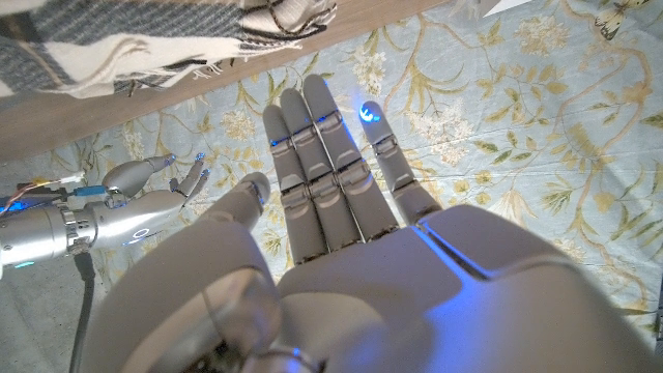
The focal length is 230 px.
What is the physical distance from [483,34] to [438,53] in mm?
86

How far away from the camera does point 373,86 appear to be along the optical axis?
517mm

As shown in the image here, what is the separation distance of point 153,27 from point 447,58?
1.679ft

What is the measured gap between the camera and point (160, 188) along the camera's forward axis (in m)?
0.681

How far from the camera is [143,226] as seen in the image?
1.076 feet

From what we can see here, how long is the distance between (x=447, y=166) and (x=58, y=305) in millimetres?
1215

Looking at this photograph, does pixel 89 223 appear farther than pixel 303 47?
No

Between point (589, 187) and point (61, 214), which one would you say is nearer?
point (61, 214)

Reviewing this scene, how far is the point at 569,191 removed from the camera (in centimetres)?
49.5

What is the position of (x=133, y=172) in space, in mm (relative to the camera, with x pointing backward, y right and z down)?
(-325, -272, -26)

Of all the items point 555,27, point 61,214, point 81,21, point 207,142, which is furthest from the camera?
point 207,142

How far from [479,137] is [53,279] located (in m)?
1.282

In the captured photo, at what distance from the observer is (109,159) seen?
0.694 metres

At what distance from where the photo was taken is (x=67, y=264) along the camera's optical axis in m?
0.774

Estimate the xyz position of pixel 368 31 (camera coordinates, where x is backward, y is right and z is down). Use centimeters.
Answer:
(-49.1, 8.9, -31.4)

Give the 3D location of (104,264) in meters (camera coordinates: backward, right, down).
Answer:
(-0.805, -0.776, 0.233)

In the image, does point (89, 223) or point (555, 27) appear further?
point (555, 27)

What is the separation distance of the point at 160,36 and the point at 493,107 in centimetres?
57.4

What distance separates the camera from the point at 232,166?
62.1cm

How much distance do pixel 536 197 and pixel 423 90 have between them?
33.0cm

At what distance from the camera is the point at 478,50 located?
0.471 m

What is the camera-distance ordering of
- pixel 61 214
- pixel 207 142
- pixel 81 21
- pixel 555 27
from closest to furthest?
pixel 81 21, pixel 61 214, pixel 555 27, pixel 207 142

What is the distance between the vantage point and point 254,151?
60.1 centimetres
